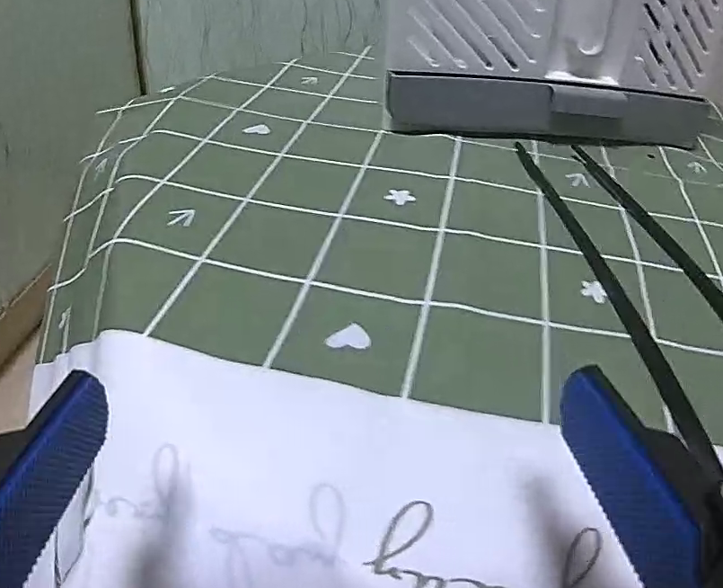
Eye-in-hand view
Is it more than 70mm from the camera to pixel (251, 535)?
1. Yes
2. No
1. Yes

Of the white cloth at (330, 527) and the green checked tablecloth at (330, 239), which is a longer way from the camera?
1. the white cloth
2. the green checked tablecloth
2. the green checked tablecloth

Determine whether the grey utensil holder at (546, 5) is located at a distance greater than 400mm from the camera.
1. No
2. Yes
1. No

